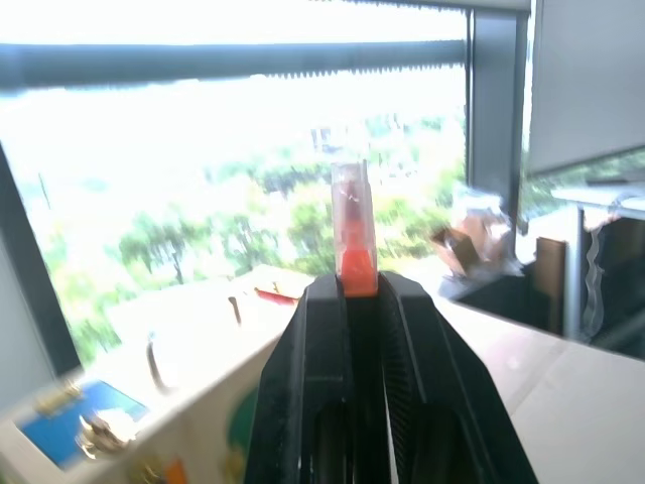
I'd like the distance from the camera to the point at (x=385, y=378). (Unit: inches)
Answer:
3.3 in, roughly.
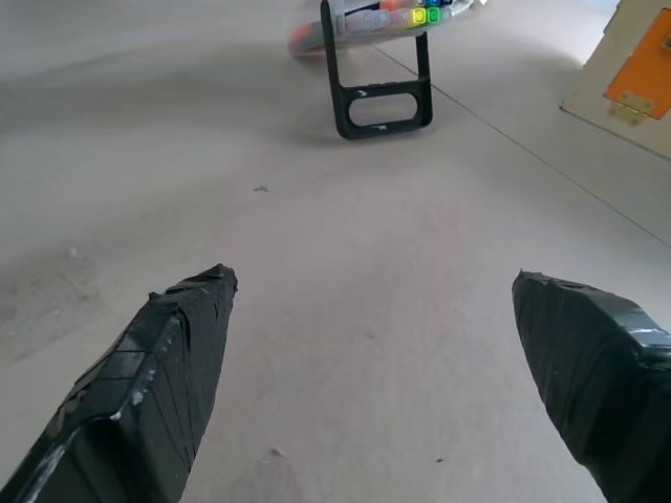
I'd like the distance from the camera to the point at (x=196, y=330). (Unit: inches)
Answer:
2.9 in, roughly.
